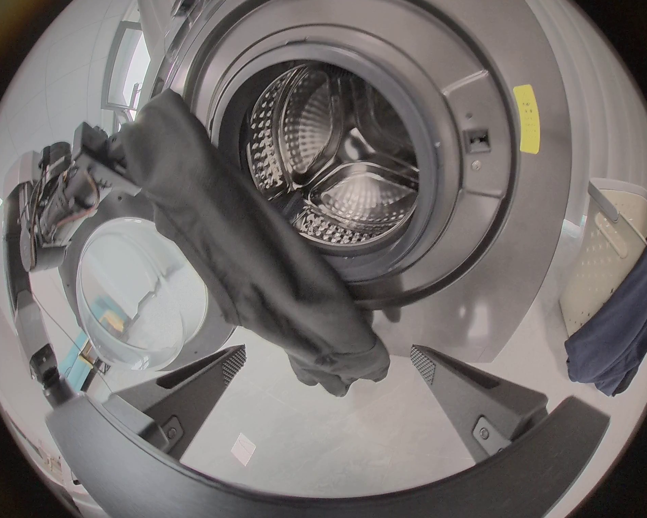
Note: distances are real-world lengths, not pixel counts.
Going straight from pixel x=375, y=373 to pixel x=401, y=253 covers 21 cm.
The camera is separated from pixel x=363, y=410 by 34 cm.
The distance from the camera to pixel x=306, y=186 minus the distance to pixel x=363, y=296 comes out to 24 cm.
The direct distance between pixel x=363, y=410 and pixel x=478, y=288 works out to 38 cm.
